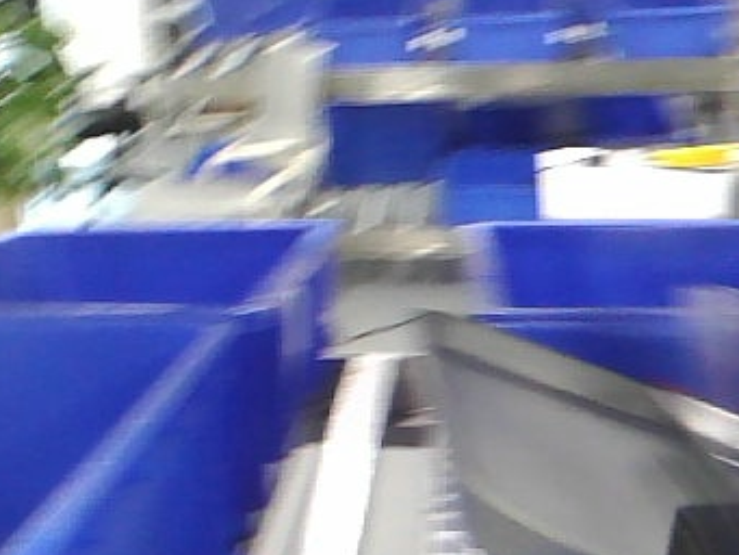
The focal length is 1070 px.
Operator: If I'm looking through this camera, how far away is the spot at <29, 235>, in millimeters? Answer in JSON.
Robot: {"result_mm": 1060}
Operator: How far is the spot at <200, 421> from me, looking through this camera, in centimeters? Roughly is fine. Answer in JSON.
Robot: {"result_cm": 61}
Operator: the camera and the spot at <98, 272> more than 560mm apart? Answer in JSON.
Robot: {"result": true}
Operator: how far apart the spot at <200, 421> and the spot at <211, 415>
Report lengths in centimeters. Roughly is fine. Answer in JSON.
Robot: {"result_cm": 2}
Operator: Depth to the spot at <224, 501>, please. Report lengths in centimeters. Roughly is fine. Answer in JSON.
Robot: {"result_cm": 69}
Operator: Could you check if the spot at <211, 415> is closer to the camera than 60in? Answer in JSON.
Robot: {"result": true}
